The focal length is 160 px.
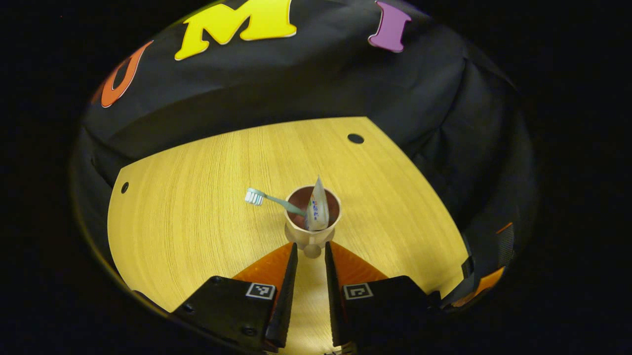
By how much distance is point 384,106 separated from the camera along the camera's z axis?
0.455 m

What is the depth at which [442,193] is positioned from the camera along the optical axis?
0.605 m

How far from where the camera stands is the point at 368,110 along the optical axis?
18.51 inches
